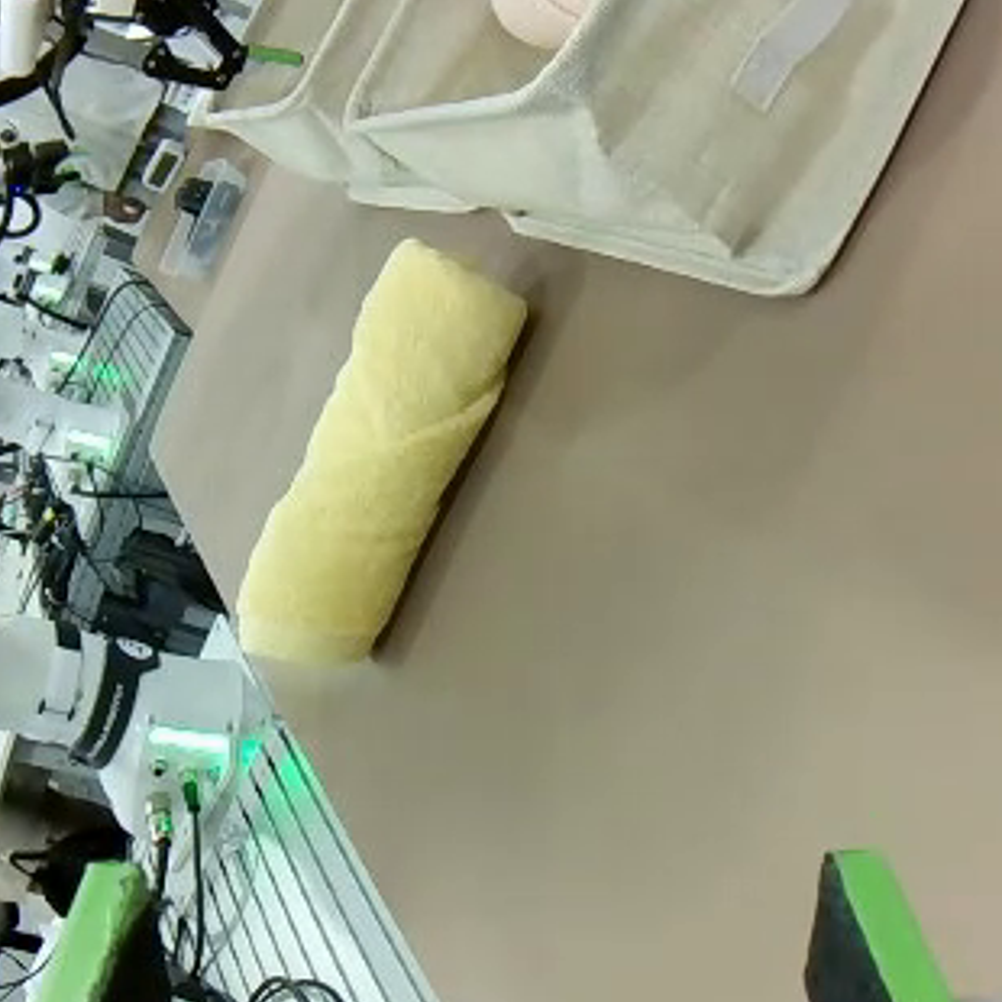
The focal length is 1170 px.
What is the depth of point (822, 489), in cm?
38.5
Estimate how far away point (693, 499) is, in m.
0.438
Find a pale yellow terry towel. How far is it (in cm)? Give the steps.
Pixel: (418, 389)
Opposite edges: (292, 661), (468, 268)
Apparent size = √((468 - 292)² + (661 - 268)²) = 431 px
True size ≈ 21.3 cm
Depth = focal length × true size / apparent size = 1170 × 21.3 / 431 = 57.8 cm
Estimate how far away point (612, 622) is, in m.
0.458
